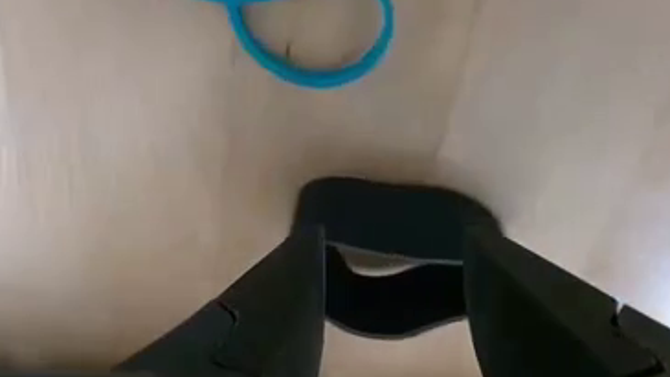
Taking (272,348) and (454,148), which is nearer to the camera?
(272,348)

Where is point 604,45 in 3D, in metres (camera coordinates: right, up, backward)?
(0.055, 0.029, -0.120)

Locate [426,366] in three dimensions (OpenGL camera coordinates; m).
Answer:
(0.026, -0.050, -0.171)

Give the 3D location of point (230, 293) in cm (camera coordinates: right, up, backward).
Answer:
(-1.3, -1.3, -7.7)

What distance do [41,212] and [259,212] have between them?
0.051 meters

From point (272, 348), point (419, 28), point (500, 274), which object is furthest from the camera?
point (419, 28)

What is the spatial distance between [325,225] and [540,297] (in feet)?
0.196

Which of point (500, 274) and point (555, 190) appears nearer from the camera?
point (500, 274)

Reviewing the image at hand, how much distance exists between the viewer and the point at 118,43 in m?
0.115

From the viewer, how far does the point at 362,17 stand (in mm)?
114

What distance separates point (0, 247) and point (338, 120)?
0.088 meters

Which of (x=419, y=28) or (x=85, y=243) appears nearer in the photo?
(x=419, y=28)

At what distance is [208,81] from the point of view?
120mm

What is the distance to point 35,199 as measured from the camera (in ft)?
0.443

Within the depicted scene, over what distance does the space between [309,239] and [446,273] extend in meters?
0.051

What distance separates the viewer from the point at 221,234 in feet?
0.468

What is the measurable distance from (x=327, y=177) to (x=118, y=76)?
0.050m

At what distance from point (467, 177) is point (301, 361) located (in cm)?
6.9

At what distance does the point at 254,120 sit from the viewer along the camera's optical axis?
12.6 cm

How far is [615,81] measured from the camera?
125 millimetres

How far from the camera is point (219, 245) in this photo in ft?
0.473

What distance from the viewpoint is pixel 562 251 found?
150 millimetres

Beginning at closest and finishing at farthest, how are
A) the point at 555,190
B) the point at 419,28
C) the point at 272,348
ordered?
the point at 272,348
the point at 419,28
the point at 555,190
